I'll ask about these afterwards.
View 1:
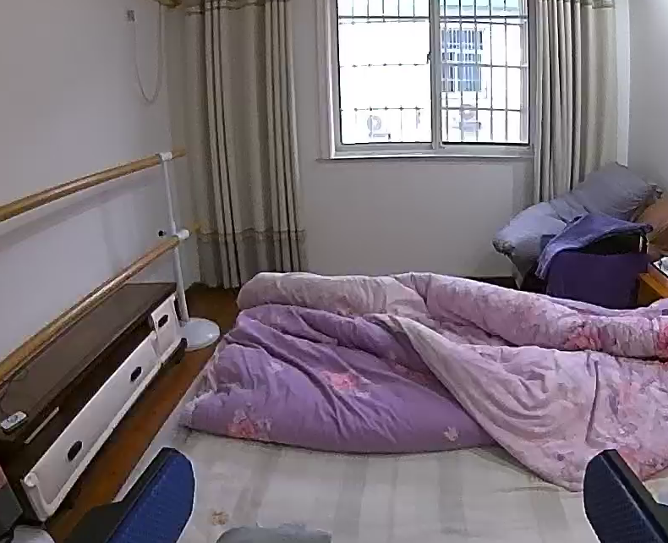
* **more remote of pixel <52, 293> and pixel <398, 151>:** pixel <398, 151>
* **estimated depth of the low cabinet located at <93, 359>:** 193 cm
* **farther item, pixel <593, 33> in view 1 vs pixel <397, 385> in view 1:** pixel <593, 33> in view 1
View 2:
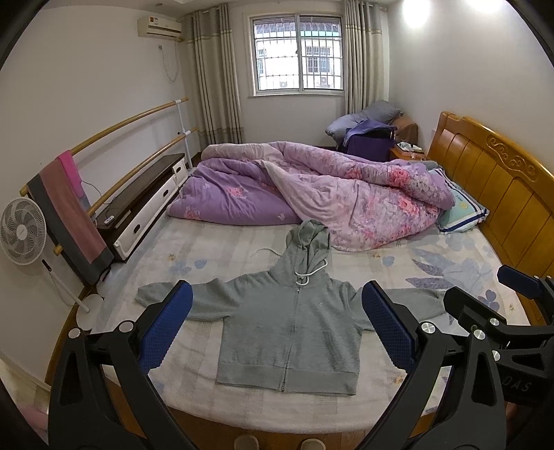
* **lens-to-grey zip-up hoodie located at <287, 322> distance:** 66 cm
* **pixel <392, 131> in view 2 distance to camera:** 190 cm
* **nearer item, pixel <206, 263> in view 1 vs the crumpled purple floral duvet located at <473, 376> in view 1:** the crumpled purple floral duvet located at <473, 376> in view 1
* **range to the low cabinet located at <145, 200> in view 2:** 175 cm
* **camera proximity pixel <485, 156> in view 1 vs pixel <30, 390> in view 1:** pixel <30, 390> in view 1
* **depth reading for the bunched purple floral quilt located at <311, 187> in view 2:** 105 cm
